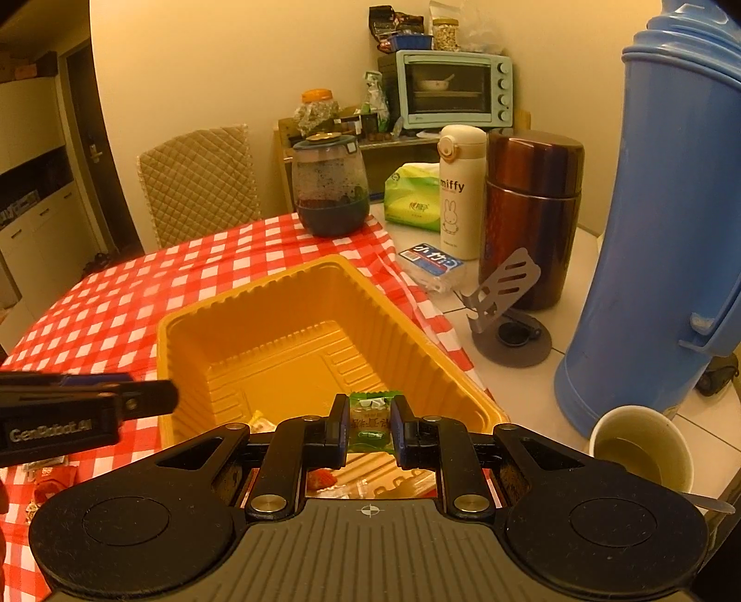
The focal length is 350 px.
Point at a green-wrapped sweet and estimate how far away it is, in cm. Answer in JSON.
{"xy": [371, 424], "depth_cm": 12.5}
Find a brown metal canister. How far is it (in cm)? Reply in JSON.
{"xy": [528, 209], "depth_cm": 31.0}
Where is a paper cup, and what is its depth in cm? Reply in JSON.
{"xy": [644, 445], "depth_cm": 18.1}
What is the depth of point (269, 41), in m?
0.972
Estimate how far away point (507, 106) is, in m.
1.030
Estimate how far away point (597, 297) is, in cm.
22.1
